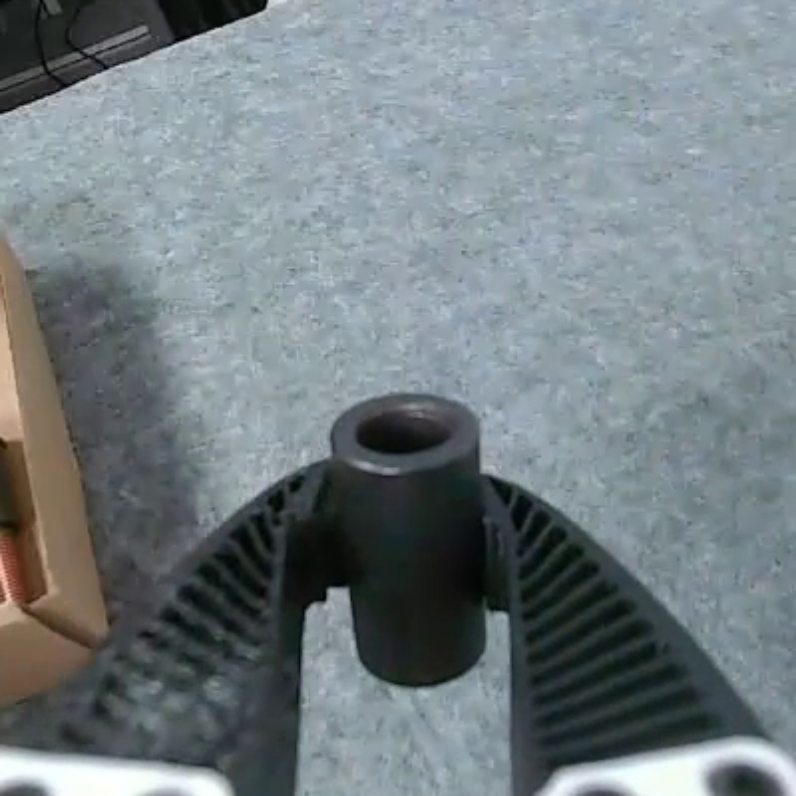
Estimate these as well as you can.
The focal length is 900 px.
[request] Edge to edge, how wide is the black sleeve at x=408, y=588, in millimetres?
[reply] Approx. 20 millimetres.
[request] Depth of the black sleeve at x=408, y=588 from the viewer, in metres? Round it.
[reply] Approx. 0.12 metres.
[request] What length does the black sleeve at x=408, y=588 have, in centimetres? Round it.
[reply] Approx. 4 centimetres.
